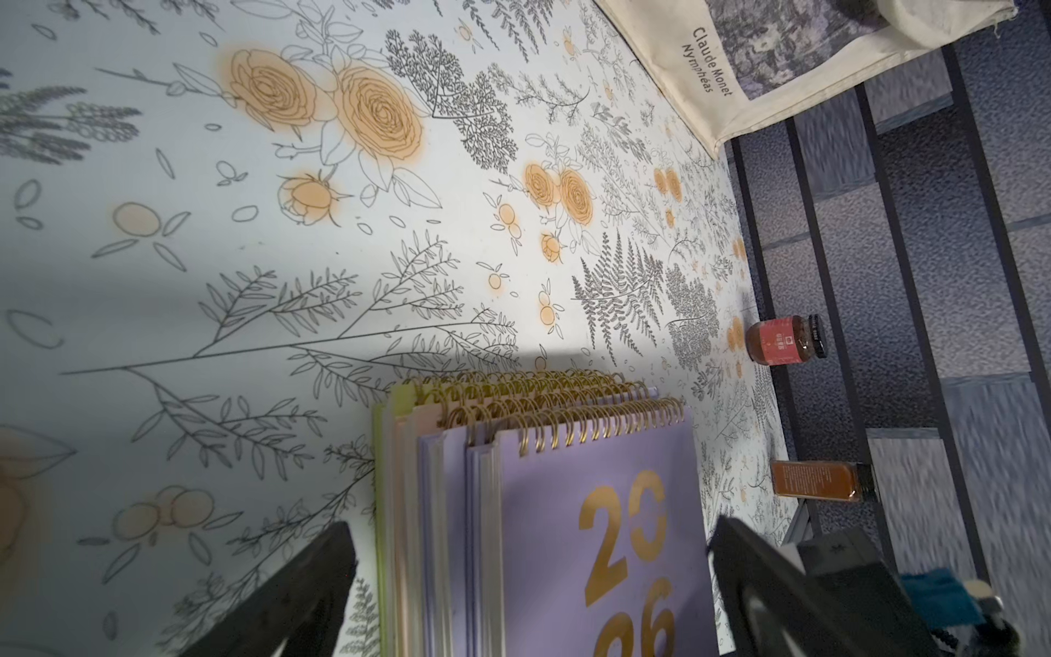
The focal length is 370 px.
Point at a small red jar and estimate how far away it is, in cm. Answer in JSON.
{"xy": [788, 342], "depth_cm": 49.7}
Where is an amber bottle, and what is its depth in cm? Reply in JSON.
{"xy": [819, 482], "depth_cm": 47.7}
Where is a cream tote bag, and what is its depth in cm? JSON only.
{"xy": [711, 69], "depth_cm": 42.8}
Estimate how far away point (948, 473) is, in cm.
52.1
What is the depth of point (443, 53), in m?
0.20
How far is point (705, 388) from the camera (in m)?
0.39
